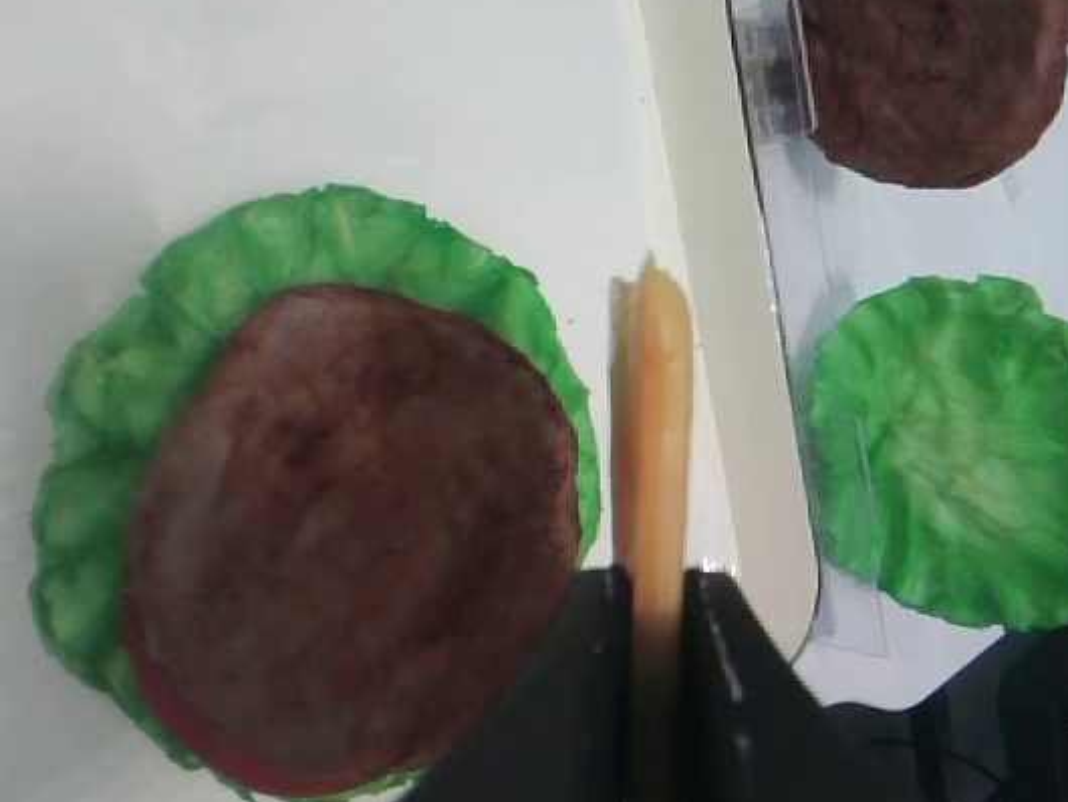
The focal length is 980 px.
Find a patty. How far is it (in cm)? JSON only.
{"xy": [355, 532], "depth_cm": 17.8}
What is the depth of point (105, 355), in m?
0.171
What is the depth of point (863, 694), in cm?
35.5
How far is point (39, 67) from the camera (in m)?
0.184
